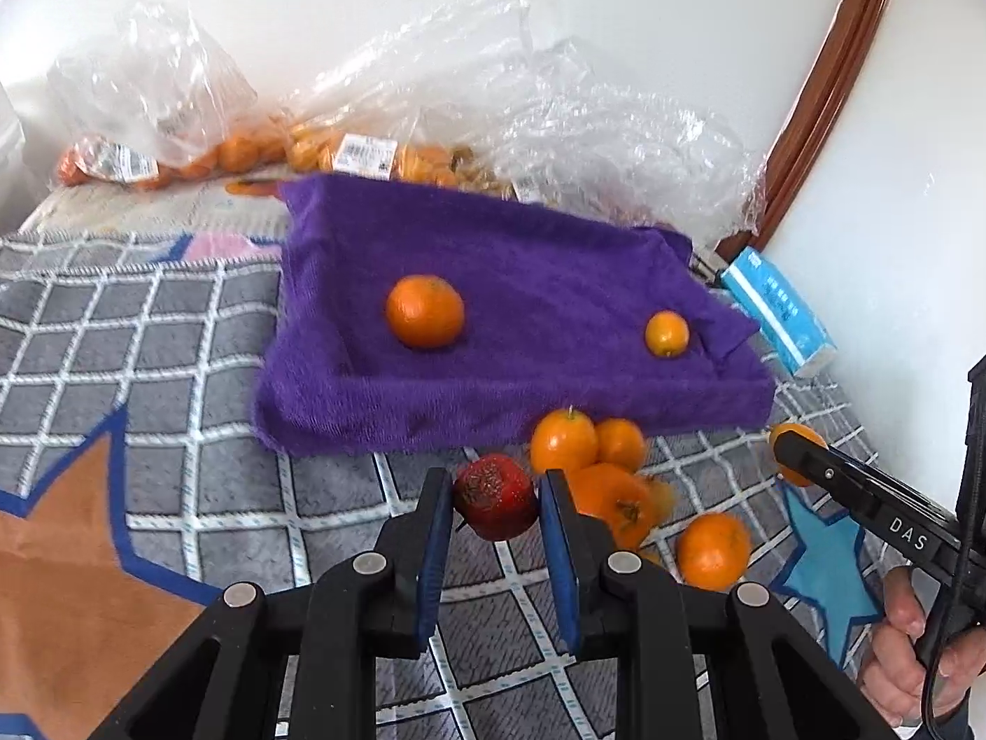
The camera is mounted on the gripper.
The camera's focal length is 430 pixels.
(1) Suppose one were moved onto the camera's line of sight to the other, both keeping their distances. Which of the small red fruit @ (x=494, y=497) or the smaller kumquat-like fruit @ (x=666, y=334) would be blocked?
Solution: the smaller kumquat-like fruit
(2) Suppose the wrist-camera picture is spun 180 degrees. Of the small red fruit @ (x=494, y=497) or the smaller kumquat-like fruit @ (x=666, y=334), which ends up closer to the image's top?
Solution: the small red fruit
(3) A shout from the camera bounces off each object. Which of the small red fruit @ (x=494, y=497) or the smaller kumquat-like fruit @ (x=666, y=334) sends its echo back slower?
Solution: the smaller kumquat-like fruit
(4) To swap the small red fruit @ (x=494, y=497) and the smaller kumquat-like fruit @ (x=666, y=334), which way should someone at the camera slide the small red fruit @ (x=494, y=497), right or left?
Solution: right
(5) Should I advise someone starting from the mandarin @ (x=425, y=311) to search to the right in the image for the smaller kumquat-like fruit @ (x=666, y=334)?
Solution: yes
